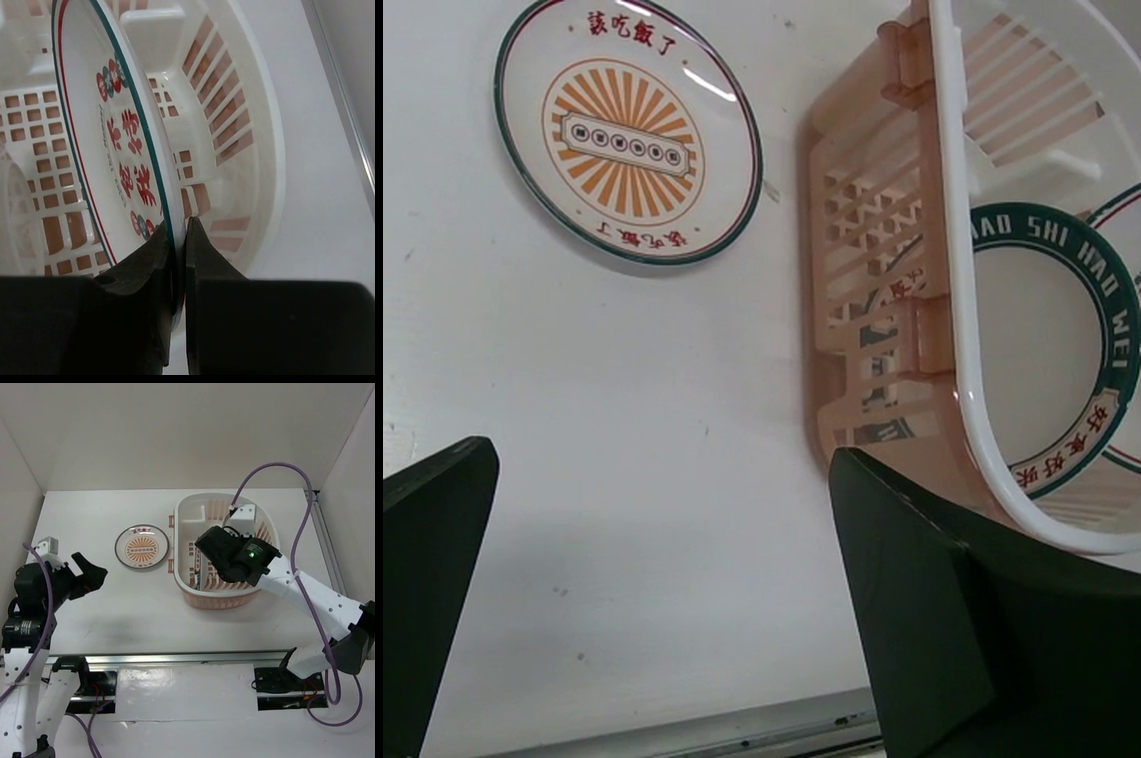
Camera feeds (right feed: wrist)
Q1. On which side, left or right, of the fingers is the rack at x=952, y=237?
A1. The rack at x=952, y=237? right.

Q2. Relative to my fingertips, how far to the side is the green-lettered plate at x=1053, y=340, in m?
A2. Roughly 0.227 metres to the right for the green-lettered plate at x=1053, y=340.

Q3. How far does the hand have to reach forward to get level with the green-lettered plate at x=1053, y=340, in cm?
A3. Around 17.6 centimetres forward.

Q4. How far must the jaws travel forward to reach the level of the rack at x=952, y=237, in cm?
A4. 19.6 centimetres forward.

